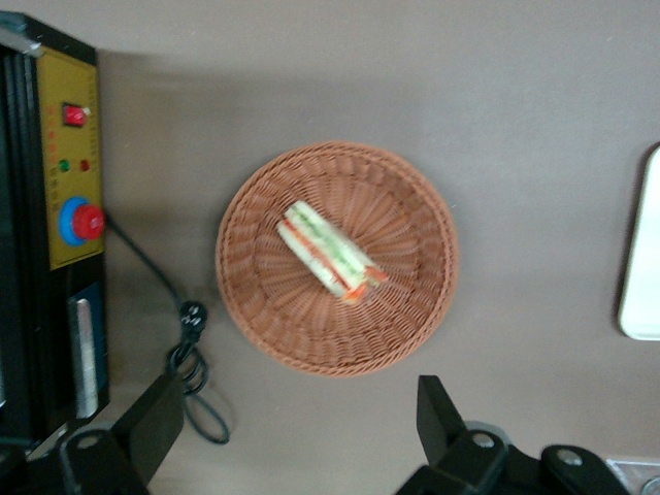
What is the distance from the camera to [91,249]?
1.644ft

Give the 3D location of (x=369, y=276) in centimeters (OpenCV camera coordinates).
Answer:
(3.8, 2.5, 41.7)

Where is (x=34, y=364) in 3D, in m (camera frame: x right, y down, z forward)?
(-0.316, 0.118, 0.421)

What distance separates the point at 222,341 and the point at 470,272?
35.8cm

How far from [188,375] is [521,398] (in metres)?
0.481

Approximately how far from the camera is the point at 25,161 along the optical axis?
1.270 ft

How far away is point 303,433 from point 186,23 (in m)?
0.578

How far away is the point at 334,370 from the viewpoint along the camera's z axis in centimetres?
51.3

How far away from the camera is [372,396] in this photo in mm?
580

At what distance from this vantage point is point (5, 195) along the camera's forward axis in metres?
0.378

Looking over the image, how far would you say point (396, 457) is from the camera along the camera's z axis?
601 mm

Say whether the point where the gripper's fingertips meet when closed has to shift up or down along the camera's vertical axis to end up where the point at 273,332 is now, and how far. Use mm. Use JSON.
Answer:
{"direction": "down", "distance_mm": 53}

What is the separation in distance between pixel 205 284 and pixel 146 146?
0.195 meters

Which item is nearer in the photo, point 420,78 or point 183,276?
point 420,78

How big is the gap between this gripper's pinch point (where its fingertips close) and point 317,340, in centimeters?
38.7

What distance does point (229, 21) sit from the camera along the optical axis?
0.481 m

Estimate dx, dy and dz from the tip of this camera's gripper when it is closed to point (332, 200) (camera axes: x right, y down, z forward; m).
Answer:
(0.012, -0.119, 0.344)

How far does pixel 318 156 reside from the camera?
46.6cm

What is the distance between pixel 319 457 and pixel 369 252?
330 mm

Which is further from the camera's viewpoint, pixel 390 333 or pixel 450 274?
pixel 390 333

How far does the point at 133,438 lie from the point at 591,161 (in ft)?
1.877

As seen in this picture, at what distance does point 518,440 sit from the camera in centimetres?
58.9

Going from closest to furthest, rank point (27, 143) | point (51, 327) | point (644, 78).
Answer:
point (27, 143) < point (51, 327) < point (644, 78)

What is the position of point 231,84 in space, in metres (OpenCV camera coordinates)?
(-0.126, -0.210, 0.496)

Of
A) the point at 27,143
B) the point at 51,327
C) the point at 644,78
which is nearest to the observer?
the point at 27,143

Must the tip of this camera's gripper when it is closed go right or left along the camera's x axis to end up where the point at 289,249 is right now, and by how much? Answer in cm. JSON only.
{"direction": "left", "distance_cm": 4.5}

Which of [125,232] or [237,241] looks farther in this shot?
[125,232]
